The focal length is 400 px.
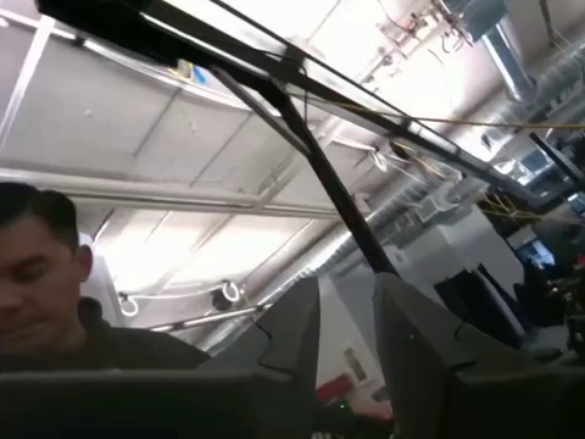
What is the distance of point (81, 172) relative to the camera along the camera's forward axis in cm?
235.6

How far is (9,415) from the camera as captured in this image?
3.7 centimetres

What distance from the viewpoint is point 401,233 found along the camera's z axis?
168.72 inches

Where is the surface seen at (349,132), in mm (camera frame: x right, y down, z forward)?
(452, -690, 3111)

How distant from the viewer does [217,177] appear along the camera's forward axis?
115.06 inches

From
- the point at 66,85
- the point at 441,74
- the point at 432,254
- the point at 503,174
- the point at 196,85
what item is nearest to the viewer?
the point at 66,85

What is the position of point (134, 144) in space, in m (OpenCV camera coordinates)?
(-0.934, -0.445, 2.380)

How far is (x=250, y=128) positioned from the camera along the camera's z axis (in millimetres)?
2699

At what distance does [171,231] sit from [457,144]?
8.000 feet

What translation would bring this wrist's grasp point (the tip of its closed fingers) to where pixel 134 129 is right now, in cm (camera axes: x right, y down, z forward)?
(-92.2, -53.5, 220.1)

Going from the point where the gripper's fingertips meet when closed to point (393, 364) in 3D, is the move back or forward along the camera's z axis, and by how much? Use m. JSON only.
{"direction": "back", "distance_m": 0.020}

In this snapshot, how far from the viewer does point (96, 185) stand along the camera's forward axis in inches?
93.75

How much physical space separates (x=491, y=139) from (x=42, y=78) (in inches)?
129.27

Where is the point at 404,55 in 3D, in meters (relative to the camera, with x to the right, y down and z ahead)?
(0.700, -1.027, 2.434)

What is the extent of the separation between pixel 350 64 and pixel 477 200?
85.63 inches

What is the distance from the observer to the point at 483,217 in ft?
13.869

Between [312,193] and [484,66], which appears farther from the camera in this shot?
[312,193]

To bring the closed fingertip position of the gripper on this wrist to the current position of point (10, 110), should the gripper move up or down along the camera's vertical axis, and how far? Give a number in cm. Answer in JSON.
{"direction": "up", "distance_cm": 51.2}

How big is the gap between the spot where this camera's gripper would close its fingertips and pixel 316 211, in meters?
3.620

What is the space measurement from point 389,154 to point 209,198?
5.387 ft

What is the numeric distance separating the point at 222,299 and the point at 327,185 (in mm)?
3479

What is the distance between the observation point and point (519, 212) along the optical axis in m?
3.993

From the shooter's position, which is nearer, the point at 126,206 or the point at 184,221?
the point at 126,206

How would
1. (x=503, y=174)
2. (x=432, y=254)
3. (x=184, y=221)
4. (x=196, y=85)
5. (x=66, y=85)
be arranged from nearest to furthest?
(x=66, y=85)
(x=196, y=85)
(x=184, y=221)
(x=503, y=174)
(x=432, y=254)

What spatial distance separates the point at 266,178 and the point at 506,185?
2.241 m

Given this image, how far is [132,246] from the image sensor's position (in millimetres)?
3100

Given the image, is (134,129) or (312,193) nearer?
(134,129)
